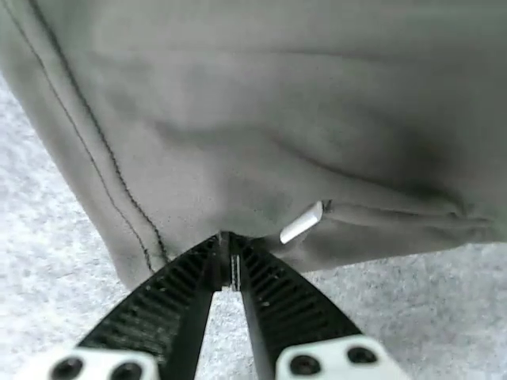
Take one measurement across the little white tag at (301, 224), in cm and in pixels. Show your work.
Real span ≈ 2.2 cm
Endpoints: (280, 241), (324, 206)
Apparent span = √((324 − 280)² + (241 − 206)²) = 56 px
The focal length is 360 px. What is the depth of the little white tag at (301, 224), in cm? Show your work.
Distance from the camera = focal length × real span / apparent span = 360 × 2.2 / 56 = 14.1 cm
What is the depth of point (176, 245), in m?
0.15
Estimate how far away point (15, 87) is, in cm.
12.7
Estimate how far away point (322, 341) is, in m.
0.08
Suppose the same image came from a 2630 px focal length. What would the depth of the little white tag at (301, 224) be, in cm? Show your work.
Distance from the camera = focal length × real span / apparent span = 2630 × 2.2 / 56 = 103.3 cm
